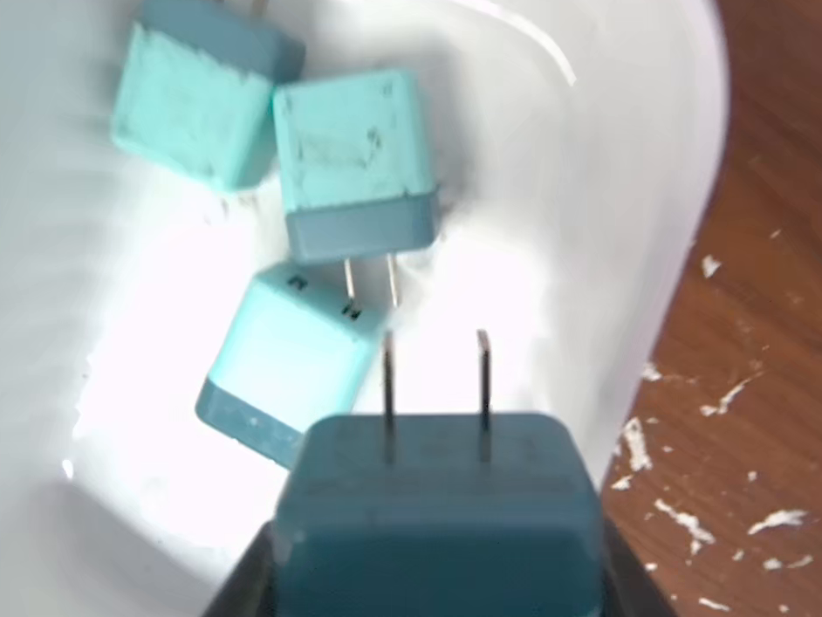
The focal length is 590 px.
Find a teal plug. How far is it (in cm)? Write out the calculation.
Position in the image: (434, 540)
Opposite edges: (271, 537), (602, 537)
Size in the image = 602 − 271 = 331 px
Real size ≈ 4.1 cm
Distance = focal length × real size / size in the image = 590 × 4.1 / 331 = 7.3 cm
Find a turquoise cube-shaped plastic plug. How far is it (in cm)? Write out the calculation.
Position in the image: (296, 359)
Opposite edges: (228, 335), (354, 398)
Size in the image = √((354 − 228)² + (398 − 335)²) = 141 px
Real size ≈ 4.0 cm
Distance = focal length × real size / size in the image = 590 × 4.0 / 141 = 16.7 cm
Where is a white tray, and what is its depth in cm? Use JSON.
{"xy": [45, 511], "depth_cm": 20.6}
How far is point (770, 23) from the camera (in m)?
0.18
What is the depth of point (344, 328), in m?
0.17
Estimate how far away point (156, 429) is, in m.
0.21
